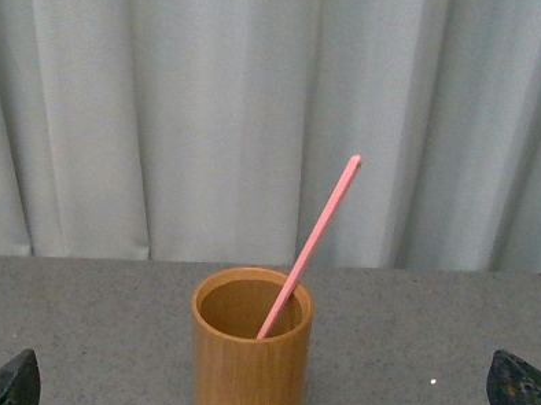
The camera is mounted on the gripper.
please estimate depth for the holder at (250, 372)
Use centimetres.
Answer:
34.4cm.
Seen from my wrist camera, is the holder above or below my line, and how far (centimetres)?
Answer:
Down by 17.4cm.
